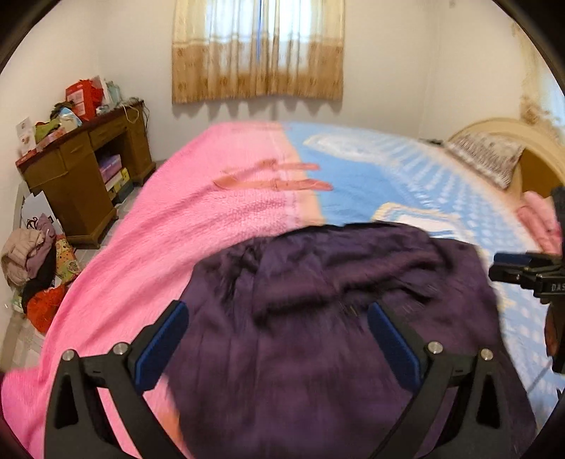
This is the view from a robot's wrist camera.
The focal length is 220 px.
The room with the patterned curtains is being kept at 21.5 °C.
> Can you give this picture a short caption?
A bedroom seen from above a bed, with a gripper reaching over a dark garment.
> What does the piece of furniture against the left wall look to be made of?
It looks to be made of brown wood.
> Let me know whether pixel (203, 392) is farther from the camera than 0.3 m. Answer yes or no.
No
> I'm trying to tell which is farther from the camera, pixel (415, 105) or the dark purple padded jacket at (335, 299).
pixel (415, 105)
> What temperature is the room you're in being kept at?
The room is being kept at 21.5 °C.
> Give me the range from the camera to pixel (251, 398). Measure in meters. Just the number.
0.152
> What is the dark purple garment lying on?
It is lying on the bed, on top of the colourful printed cover.
> Pixel (118, 135) closer than pixel (448, 327)? Answer yes or no.
No
